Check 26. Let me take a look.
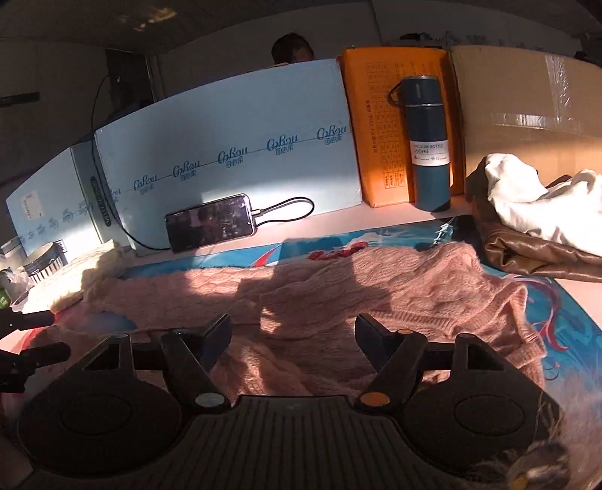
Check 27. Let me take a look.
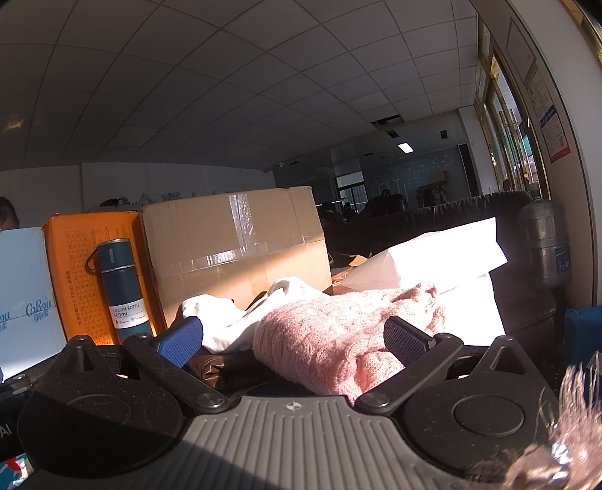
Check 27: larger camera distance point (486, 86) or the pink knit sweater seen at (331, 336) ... point (486, 86)
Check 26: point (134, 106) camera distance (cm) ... 44
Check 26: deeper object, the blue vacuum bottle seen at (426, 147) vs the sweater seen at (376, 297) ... blue vacuum bottle
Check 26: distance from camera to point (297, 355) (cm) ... 21
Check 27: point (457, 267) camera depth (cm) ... 44
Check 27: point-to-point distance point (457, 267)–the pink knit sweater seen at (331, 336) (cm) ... 34
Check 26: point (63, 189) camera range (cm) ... 46
